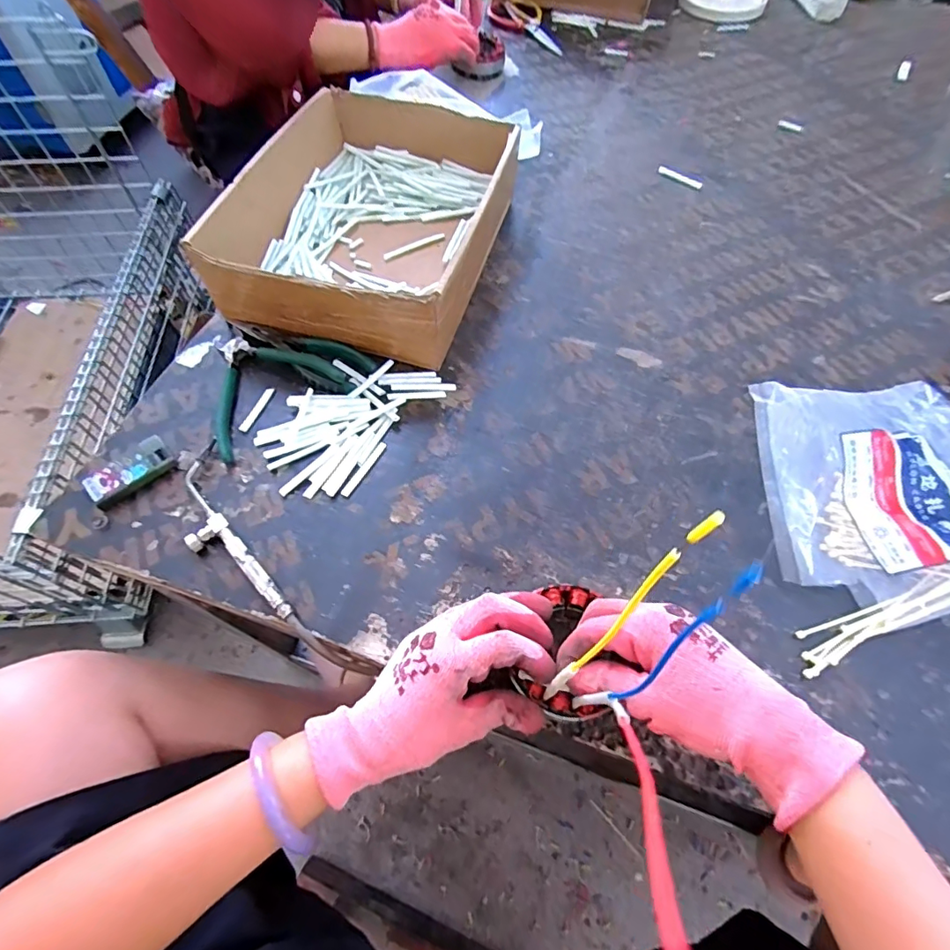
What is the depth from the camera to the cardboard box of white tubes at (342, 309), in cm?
54.7
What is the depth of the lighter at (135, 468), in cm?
42.3
